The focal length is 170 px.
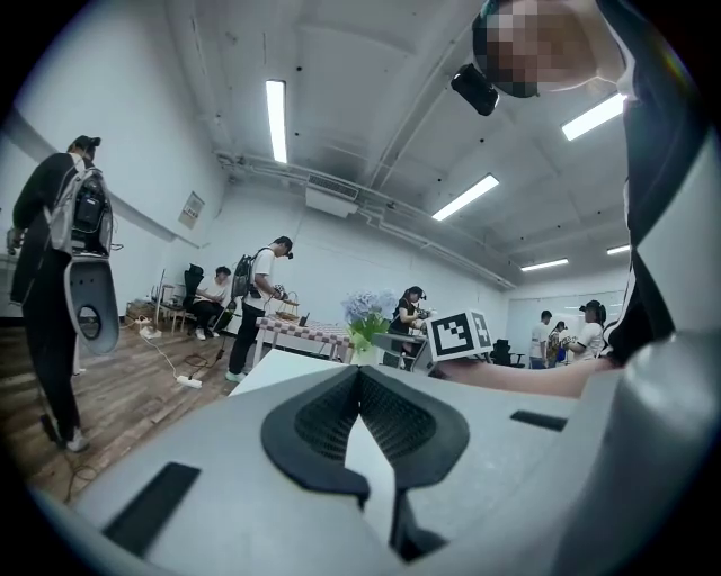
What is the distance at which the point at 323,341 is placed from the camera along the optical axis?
1673mm

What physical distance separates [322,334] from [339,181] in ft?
8.244

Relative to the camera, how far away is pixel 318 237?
345.2cm

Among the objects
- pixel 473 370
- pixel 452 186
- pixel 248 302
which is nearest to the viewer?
pixel 473 370

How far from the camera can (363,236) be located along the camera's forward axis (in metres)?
3.706

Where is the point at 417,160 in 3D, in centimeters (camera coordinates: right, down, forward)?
(100.9, -217.0, 246.5)

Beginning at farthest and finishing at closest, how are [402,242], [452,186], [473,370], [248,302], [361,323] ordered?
[402,242], [452,186], [248,302], [361,323], [473,370]

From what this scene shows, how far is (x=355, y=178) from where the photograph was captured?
3066 millimetres

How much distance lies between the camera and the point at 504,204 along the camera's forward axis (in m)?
2.744

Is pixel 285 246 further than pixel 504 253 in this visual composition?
No

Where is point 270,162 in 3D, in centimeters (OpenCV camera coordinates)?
(-167.8, -235.6, 261.8)

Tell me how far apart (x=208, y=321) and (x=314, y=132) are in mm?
3600

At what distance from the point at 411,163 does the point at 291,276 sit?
310.3 centimetres

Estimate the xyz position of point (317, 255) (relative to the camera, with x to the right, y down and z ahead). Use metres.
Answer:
(-0.862, -0.612, 3.425)

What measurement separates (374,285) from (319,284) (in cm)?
117.8

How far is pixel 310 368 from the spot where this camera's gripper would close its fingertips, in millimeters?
685

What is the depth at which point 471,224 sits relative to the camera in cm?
373.6

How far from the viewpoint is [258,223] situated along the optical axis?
312.8 centimetres

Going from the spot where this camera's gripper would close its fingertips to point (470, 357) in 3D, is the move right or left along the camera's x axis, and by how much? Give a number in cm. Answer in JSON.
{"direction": "right", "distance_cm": 15.4}

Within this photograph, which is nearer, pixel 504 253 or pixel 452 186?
pixel 452 186

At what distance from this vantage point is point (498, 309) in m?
4.684

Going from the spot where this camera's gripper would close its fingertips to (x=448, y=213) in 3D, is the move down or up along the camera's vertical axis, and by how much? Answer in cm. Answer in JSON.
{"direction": "up", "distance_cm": 124.5}

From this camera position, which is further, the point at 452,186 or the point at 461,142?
the point at 452,186

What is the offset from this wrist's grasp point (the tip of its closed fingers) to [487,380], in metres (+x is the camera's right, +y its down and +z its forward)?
(0.165, 0.076, 0.069)

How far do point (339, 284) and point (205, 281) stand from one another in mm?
2567

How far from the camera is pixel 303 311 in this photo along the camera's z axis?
3.294 meters

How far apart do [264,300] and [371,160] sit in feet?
8.258
